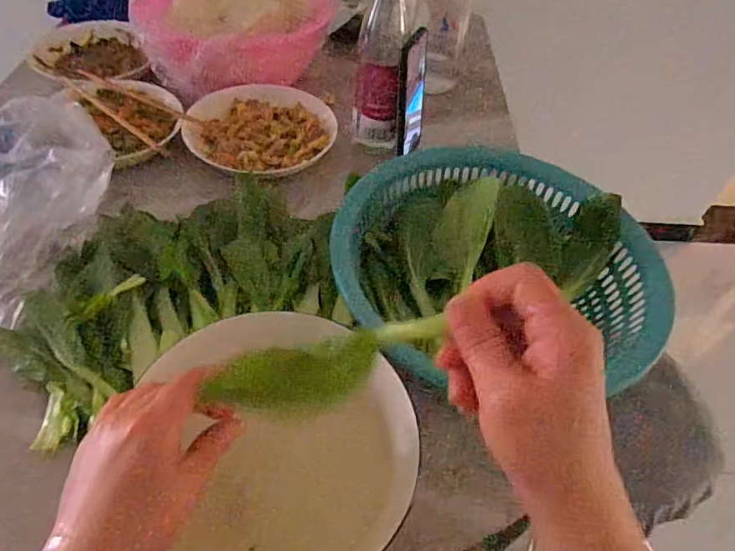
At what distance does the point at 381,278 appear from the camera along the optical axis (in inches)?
20.10

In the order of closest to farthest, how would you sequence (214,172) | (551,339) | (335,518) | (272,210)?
1. (551,339)
2. (335,518)
3. (272,210)
4. (214,172)

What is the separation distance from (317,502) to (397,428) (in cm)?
7.6

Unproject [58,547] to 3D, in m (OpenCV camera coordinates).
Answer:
(-0.158, 0.139, 0.265)

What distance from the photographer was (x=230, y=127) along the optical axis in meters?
0.687

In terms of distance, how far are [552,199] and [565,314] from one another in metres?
0.360

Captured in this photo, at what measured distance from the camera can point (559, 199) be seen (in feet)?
1.840

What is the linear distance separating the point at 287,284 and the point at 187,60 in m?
0.403

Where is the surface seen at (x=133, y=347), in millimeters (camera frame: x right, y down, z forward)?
(-205, 63, 454)

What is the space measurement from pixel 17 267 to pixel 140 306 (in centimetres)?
13.3

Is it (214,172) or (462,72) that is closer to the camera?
(214,172)

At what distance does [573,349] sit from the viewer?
233 mm

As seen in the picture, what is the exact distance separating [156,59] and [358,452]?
0.603m

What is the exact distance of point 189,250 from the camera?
517mm

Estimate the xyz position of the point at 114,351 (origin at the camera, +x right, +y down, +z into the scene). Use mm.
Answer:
(-220, 66, 450)

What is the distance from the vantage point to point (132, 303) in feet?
1.557

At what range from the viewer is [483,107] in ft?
2.796

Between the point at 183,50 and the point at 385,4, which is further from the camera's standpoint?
the point at 183,50

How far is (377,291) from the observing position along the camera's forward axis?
0.508 meters

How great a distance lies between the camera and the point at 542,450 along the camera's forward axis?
0.226m

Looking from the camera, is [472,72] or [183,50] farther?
[472,72]

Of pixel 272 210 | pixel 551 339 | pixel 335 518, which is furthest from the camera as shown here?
pixel 272 210

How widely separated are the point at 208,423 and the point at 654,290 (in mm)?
400
